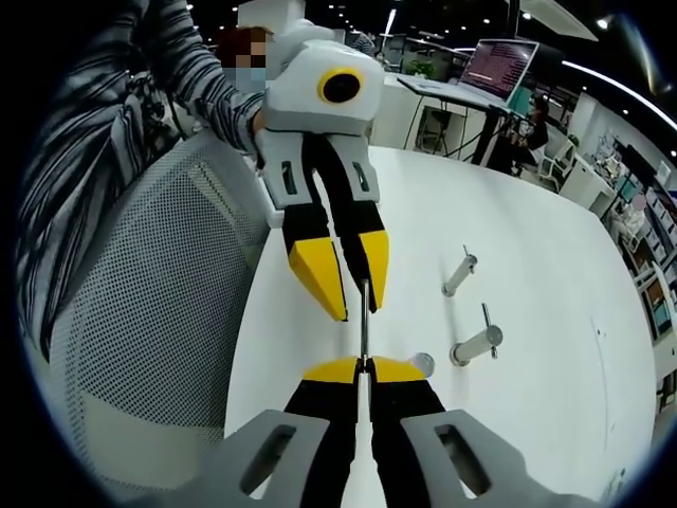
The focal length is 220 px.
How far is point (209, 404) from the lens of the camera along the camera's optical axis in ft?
0.539

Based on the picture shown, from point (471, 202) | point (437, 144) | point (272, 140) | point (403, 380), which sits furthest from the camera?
point (437, 144)

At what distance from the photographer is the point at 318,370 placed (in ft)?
0.292

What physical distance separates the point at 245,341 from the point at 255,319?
0.027m

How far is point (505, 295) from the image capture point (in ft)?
0.829

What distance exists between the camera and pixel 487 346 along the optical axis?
0.499 feet

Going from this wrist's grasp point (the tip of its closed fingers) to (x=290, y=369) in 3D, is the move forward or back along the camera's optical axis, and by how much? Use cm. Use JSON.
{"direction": "forward", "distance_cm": 6.2}

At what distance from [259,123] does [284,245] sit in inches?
6.51

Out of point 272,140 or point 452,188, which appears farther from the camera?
point 452,188

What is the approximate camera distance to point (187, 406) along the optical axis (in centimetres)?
14.0

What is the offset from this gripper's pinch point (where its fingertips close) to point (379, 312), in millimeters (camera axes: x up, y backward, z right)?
(4, -106, 25)

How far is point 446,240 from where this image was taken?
306 mm

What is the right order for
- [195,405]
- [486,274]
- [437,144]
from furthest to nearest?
[437,144] → [486,274] → [195,405]

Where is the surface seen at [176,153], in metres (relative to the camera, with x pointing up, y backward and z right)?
(0.118, -0.173, -0.198)

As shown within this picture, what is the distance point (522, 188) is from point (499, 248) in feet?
1.055

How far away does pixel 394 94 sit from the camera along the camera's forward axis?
1456 mm

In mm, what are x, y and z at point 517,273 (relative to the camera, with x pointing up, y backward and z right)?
(-24, -279, 258)

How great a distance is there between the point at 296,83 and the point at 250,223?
0.752 feet

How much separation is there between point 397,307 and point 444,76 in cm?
328.6

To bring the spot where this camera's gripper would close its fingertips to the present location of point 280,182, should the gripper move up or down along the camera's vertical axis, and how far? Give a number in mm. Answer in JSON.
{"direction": "up", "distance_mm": 106}

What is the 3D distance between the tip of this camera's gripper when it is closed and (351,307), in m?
0.108

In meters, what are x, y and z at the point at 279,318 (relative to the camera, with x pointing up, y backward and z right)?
(-0.062, -0.219, -0.075)

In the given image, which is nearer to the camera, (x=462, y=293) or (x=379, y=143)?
(x=462, y=293)

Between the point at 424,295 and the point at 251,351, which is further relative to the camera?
the point at 424,295

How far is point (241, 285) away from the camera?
0.263 metres

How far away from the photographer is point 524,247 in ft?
1.043

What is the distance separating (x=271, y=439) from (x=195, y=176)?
270mm
